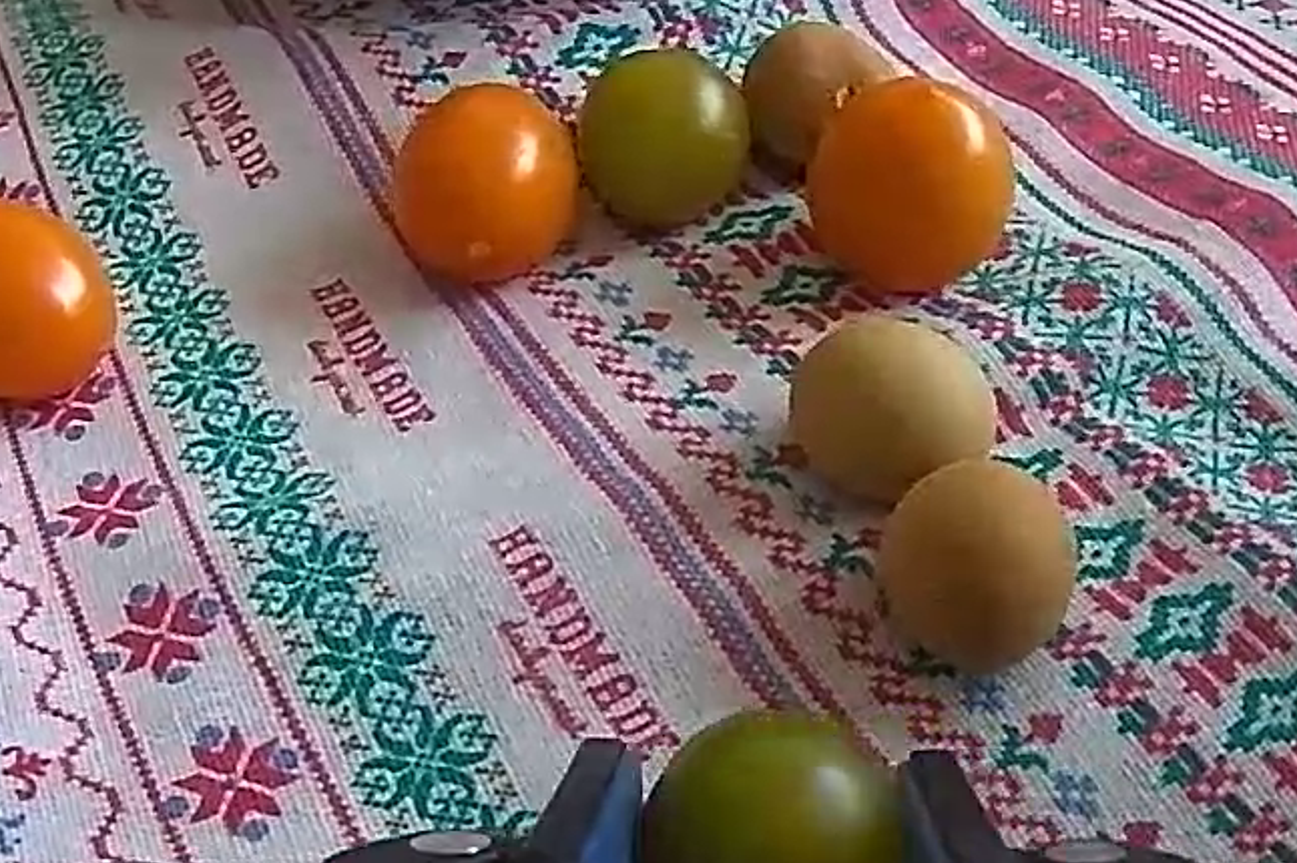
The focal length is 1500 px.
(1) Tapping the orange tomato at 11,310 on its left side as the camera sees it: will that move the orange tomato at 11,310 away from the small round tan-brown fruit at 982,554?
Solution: no
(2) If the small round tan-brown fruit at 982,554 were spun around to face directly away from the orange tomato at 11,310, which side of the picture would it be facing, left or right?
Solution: right
